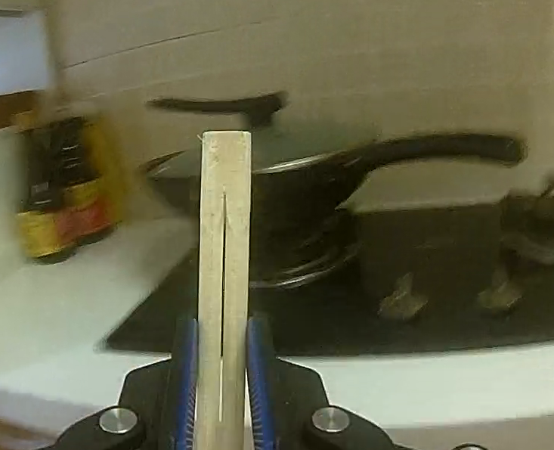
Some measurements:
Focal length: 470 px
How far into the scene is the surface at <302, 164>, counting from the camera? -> 0.469 m
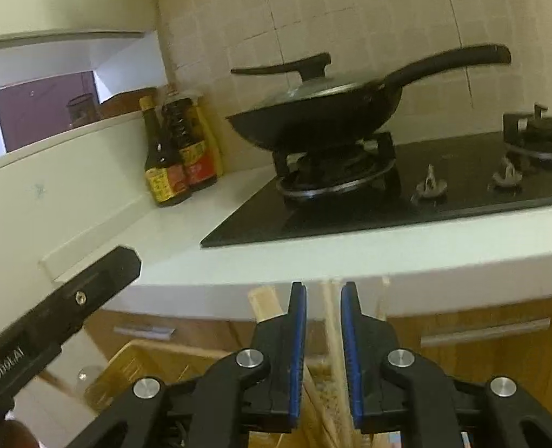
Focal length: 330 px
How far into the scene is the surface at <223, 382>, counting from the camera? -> 0.072 m
